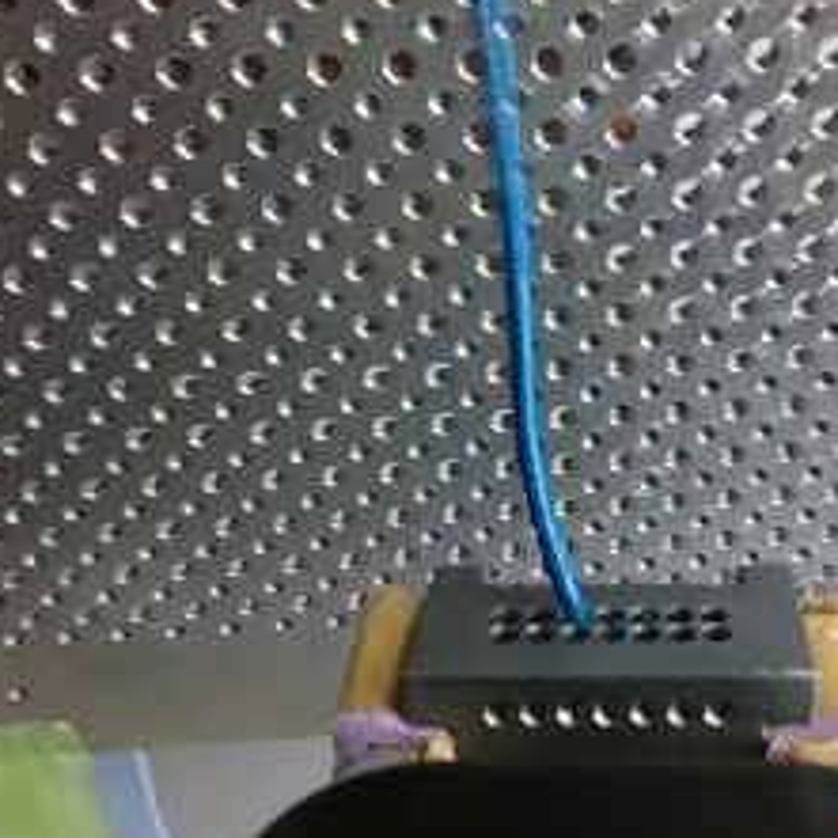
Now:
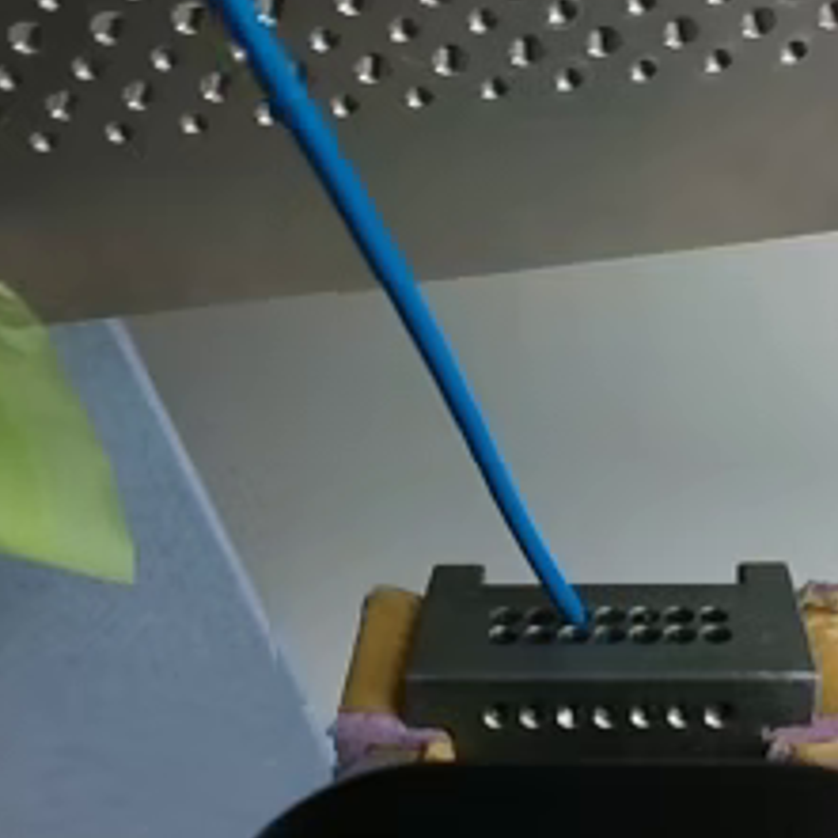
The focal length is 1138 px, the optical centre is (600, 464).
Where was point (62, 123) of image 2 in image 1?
[140, 623]
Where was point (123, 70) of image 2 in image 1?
[190, 593]
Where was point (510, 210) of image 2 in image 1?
hidden
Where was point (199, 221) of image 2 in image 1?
[221, 687]
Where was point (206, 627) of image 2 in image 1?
out of view
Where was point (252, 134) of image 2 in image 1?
[271, 634]
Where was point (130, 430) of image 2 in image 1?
[130, 831]
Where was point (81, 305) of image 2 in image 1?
[120, 740]
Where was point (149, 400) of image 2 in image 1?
[151, 807]
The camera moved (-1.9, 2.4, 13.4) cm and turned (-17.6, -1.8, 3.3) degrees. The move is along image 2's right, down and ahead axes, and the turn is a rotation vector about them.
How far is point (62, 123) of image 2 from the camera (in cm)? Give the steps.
Match in image 1: (140, 623)
Lens distortion: small
With the camera's turn undone = (140, 623) rotated by (17.6, 1.8, -3.3) degrees = (180, 296)
Shift in y = 296 - 123 = 173 px
Pixels from centre = 296 - 464 = -168 px
Depth = (focal length · move down - pixels from centre · move ahead) / shift = (1138 · 2.4 - (-168) · 13.4) / 173 = (2731.2 - (-2251.2)) / 173 = 4982.4 / 173 = 28.8 cm
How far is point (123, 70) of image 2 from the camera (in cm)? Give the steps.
Match in image 1: (190, 593)
Lens distortion: small
With the camera's turn undone = (190, 593) rotated by (17.6, 1.8, -3.3) degrees = (224, 263)
Shift in y = 263 - 70 = 193 px
Pixels from centre = 263 - 464 = -201 px
Depth = (focal length · move down - pixels from centre · move ahead) / shift = (1138 · 2.4 - (-201) · 13.4) / 193 = (2731.2 - (-2693.4)) / 193 = 5424.6 / 193 = 28.1 cm
